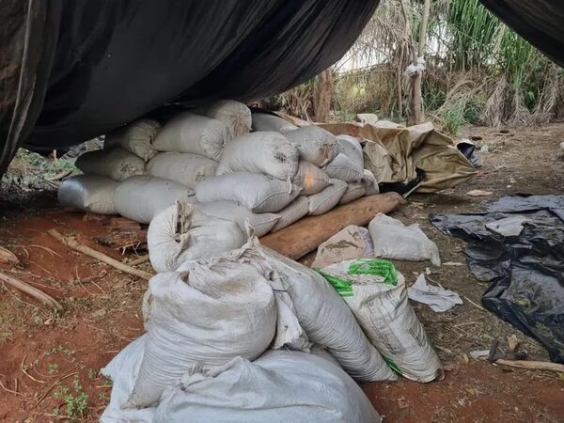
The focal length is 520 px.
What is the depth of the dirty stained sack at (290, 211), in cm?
307.2
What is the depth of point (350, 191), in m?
3.531
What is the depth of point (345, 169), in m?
3.422
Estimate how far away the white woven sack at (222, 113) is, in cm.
344.9
